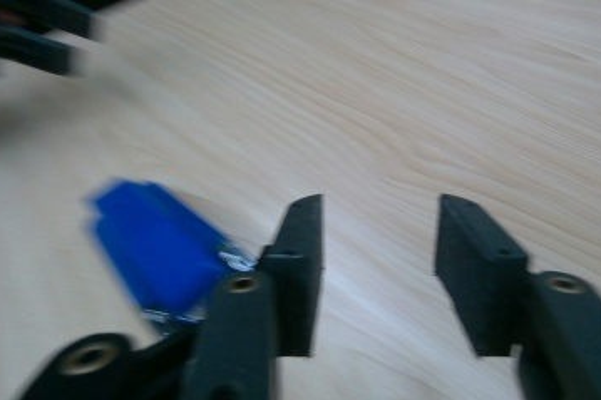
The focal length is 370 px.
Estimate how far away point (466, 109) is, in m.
0.25
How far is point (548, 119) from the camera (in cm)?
23.7
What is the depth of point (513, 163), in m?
0.22
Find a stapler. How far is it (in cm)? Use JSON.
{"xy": [158, 243], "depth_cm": 18.2}
